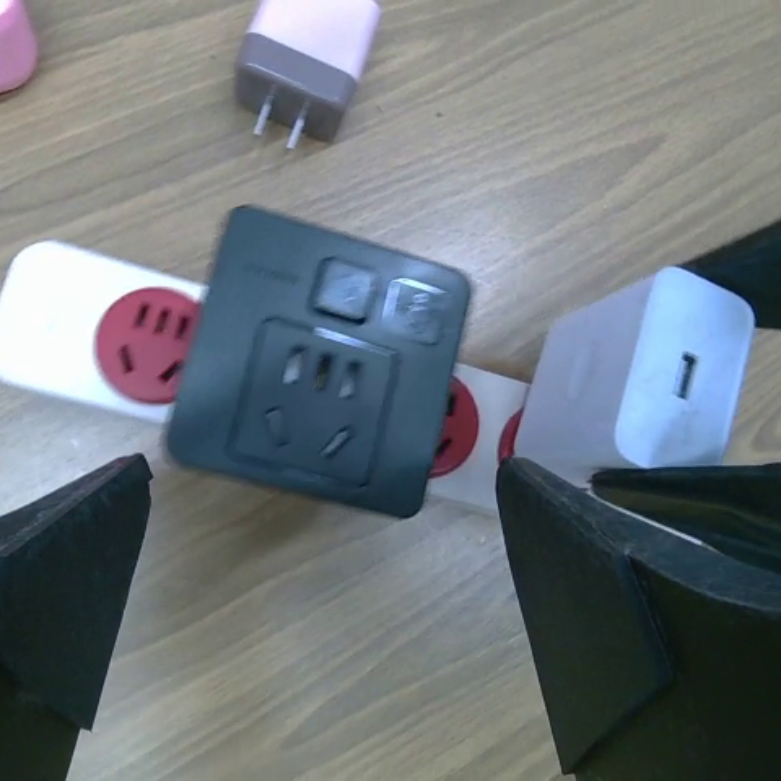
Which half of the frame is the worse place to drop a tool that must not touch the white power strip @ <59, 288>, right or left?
left

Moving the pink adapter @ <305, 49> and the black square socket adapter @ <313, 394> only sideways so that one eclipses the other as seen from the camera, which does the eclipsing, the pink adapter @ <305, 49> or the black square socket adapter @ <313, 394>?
the black square socket adapter

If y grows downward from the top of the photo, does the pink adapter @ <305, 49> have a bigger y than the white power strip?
no

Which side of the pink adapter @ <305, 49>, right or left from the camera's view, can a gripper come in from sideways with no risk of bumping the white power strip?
right

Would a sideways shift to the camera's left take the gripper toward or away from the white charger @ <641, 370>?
away from

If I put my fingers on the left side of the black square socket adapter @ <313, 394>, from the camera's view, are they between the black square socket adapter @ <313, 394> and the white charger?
no

